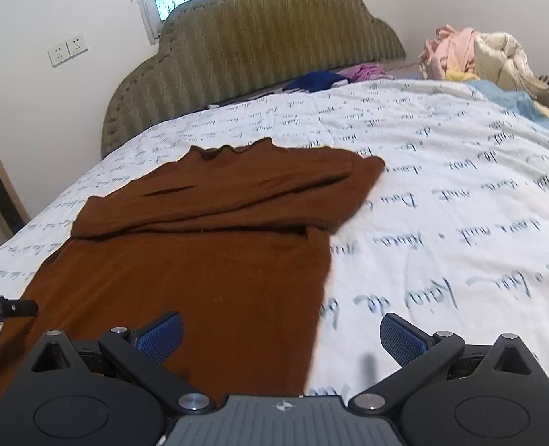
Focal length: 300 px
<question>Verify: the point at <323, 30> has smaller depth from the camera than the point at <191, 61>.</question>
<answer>No</answer>
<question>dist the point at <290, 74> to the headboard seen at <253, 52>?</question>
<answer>My estimate is 25.1 cm.</answer>
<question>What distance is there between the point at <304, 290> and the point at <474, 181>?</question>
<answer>That's roughly 23.1 cm.</answer>
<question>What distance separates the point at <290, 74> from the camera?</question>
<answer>Roughly 147.5 cm from the viewpoint.</answer>
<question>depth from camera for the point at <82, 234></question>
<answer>Around 36.4 cm.</answer>
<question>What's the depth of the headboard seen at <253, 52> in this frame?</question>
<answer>131.5 cm.</answer>
